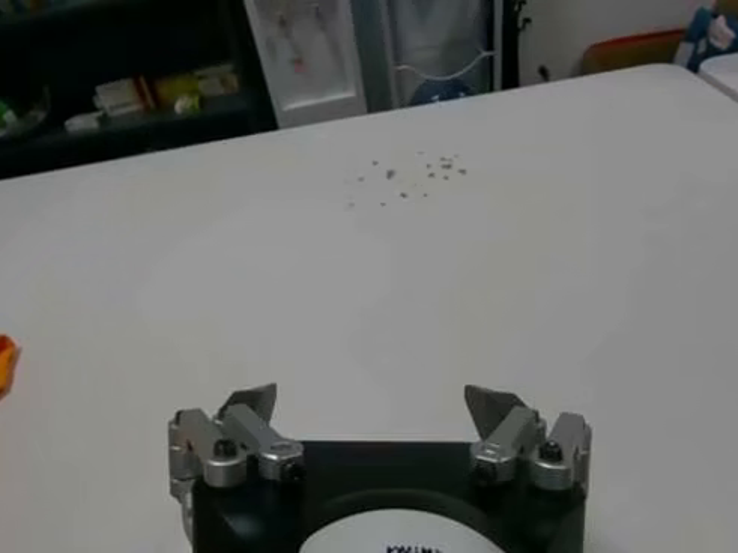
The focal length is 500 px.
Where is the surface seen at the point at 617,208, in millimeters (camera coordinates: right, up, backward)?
(194, 54, -397)

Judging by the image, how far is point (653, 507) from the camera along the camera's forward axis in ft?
0.756

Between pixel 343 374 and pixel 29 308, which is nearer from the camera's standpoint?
pixel 343 374

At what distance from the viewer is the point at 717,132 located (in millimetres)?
455

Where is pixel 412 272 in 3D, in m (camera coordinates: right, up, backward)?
(0.032, 0.003, -0.378)

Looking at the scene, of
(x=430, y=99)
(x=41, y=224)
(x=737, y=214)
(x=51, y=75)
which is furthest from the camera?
(x=51, y=75)

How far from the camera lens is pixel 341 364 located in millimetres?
320

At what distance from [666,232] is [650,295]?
7.0 cm

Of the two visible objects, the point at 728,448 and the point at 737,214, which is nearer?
the point at 728,448

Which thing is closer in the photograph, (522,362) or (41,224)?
(522,362)

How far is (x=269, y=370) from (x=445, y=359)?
114mm

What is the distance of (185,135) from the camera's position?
6.369ft

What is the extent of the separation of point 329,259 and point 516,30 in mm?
1623

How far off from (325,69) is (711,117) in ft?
4.084

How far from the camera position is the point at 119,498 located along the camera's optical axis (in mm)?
271

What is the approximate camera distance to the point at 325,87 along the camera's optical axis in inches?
61.30

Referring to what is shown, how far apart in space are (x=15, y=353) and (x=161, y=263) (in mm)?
132

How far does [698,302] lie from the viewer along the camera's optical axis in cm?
31.5

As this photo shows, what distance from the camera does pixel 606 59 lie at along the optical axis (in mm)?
1811

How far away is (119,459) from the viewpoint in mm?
290

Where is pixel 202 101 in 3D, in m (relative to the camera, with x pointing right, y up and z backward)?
(-0.585, 0.612, -1.716)

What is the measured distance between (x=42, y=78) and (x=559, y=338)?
7.096ft

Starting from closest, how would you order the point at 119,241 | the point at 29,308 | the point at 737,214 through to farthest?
1. the point at 737,214
2. the point at 29,308
3. the point at 119,241
